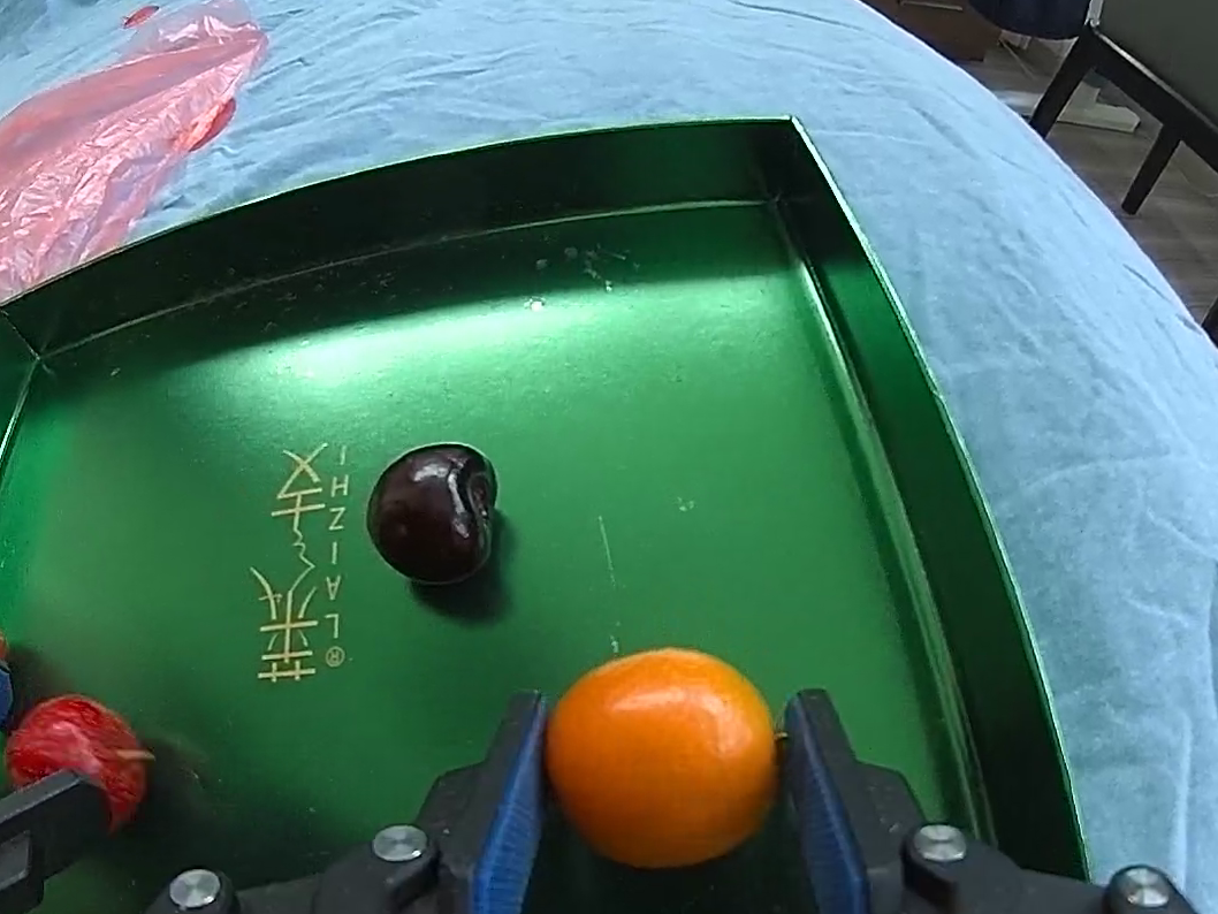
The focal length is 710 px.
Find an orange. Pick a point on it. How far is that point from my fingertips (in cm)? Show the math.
Where the fingertips would meet: at (676, 719), depth ≈ 12.9 cm
Orange: at (663, 758), depth ≈ 10.1 cm
Ahead = object depth - fingertip depth = 10.1 - 12.9 = -2.8 cm
Right of the fingertips ≈ -0.2 cm
Down from the fingertips ≈ -0.2 cm
Total distance = √(ahead² + right² + down²) = √((-2.8)² + (-0.2)² + (-0.2)²) = 2.8 cm
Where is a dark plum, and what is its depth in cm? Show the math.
Location: (433, 513)
Opposite edges: (432, 444), (432, 587)
Span in pixels = 587 - 444 = 143 px
Real span ≈ 2.9 cm
Depth = focal length · real span / span in pixels = 710 · 2.9 / 143 = 14.4 cm
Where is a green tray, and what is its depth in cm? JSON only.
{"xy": [908, 352], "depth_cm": 14.6}
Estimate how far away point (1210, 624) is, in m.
0.137
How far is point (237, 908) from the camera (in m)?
0.065
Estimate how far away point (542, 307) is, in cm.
19.1
